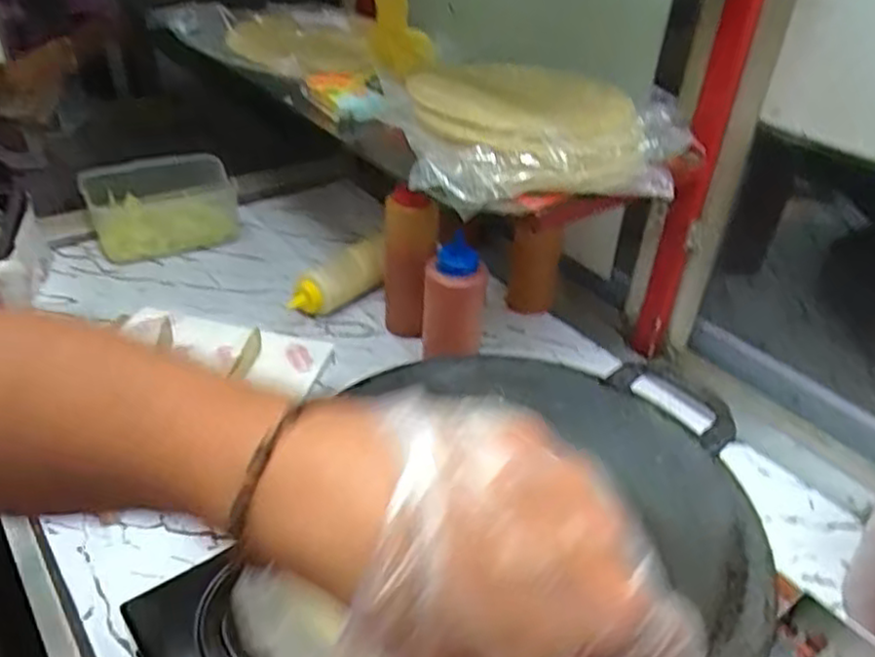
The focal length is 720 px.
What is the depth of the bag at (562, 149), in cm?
65.3
